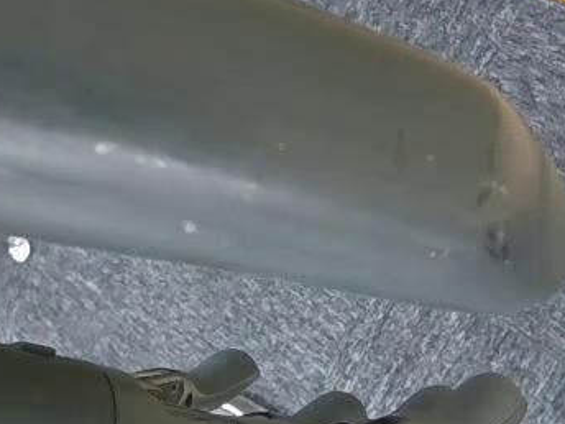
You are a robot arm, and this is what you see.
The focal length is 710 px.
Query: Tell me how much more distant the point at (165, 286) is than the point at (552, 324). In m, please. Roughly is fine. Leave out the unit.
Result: 0.27
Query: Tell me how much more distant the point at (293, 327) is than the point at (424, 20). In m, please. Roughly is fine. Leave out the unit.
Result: 0.13
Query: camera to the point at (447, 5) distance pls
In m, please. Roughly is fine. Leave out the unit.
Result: 0.71
